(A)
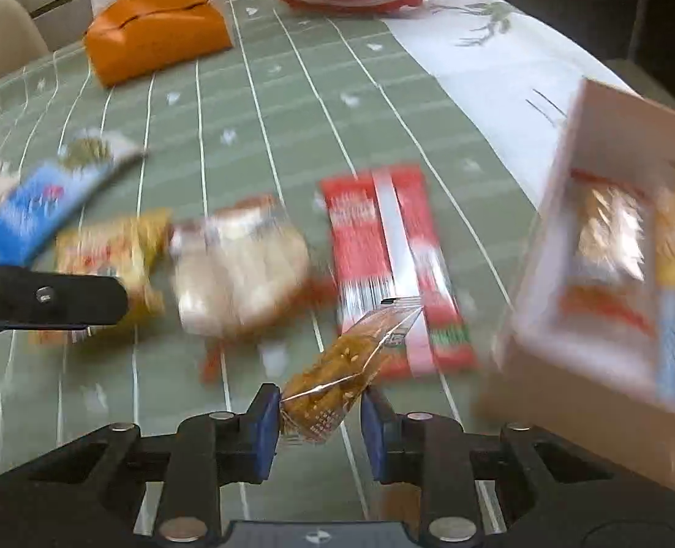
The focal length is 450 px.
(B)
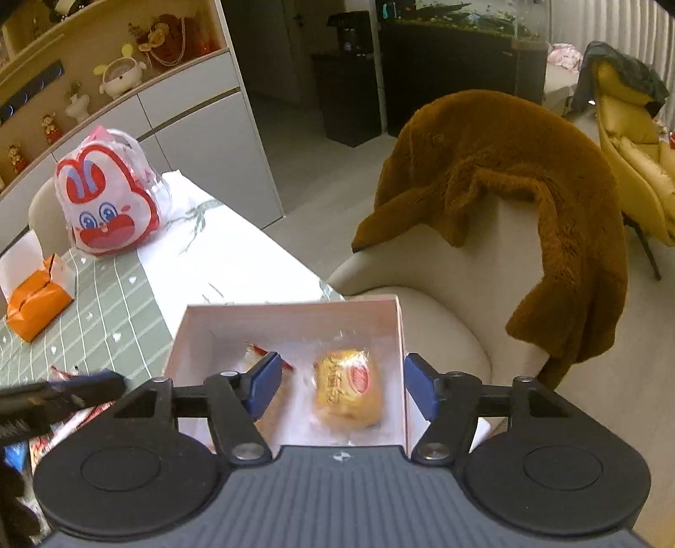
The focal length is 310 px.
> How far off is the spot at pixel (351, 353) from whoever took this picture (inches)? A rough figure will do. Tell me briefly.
Its depth is about 10 inches.
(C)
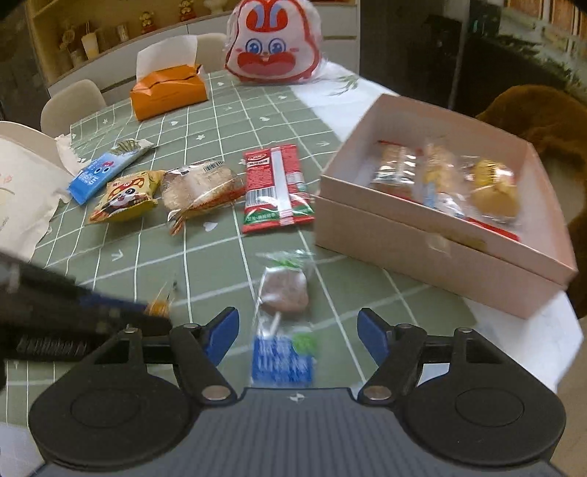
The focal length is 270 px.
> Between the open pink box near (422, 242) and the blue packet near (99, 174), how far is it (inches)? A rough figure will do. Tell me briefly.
Somewhere around 16 inches.
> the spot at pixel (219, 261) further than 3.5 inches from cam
Yes
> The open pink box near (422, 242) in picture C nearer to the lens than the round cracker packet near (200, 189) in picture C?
Yes
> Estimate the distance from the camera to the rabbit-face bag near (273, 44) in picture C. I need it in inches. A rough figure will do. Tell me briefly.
About 17 inches from the camera.
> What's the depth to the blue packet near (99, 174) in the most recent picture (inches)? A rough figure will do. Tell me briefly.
I'd say 12 inches.
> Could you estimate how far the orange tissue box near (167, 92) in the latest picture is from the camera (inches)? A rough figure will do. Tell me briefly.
I'd say 17 inches.
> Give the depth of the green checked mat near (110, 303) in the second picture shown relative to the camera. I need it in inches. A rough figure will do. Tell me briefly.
15 inches, roughly.
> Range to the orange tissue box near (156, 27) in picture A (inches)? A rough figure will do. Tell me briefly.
I'd estimate 16 inches.
